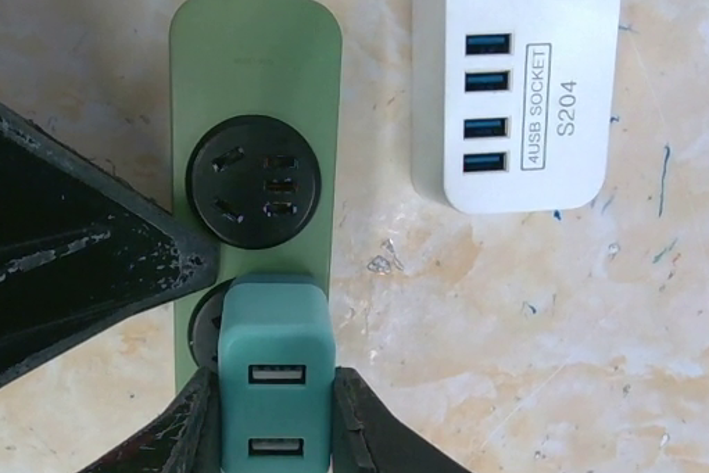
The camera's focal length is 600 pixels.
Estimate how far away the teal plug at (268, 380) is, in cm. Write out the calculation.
Physical size ≈ 2.4 cm
Edges: (219, 380), (332, 380)
Size in the image = 332 − 219 = 113 px
Depth = focal length × physical size ÷ size in the image = 600 × 2.4 ÷ 113 = 12.7 cm
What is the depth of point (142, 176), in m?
0.191
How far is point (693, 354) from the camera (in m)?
0.227
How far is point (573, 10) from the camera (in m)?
0.158
